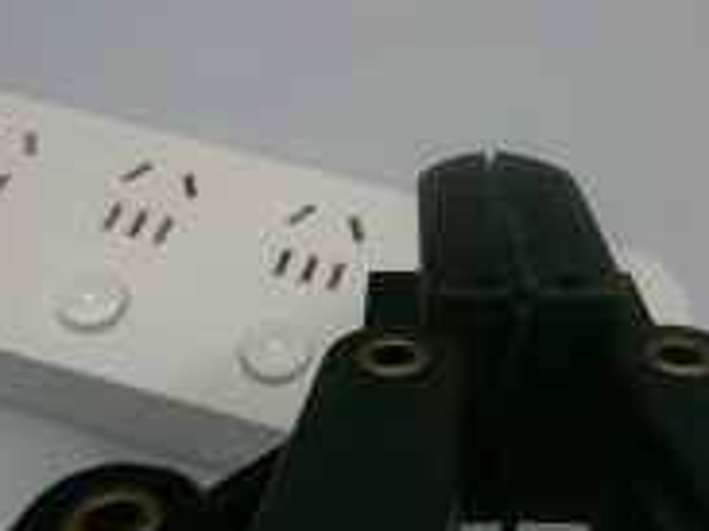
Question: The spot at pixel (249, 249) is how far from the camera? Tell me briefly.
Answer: About 7.8 in from the camera.

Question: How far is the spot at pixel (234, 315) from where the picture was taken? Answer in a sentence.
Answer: It's about 7.4 in away.

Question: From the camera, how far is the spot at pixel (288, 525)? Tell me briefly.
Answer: 2.3 in from the camera.

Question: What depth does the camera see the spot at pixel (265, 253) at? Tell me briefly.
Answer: Around 7.8 in.

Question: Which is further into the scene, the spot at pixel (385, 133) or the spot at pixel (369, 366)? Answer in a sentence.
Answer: That's the spot at pixel (385, 133).

